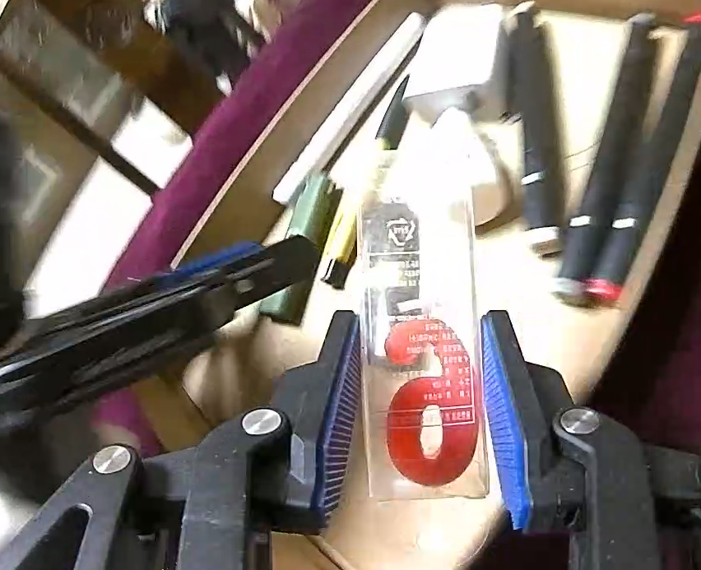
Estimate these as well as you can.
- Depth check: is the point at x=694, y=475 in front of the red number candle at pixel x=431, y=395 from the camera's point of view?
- yes
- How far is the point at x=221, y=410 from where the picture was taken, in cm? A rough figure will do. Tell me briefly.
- Depth: 24 cm.
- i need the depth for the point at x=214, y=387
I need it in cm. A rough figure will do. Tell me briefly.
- Close to 25 cm.
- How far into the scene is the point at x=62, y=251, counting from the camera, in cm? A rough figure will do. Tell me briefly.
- It's 248 cm away.
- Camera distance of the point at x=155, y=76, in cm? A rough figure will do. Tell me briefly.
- About 80 cm from the camera.
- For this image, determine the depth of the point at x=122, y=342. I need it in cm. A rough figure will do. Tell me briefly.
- Around 13 cm.
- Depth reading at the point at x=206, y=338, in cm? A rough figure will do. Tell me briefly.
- That's 15 cm.
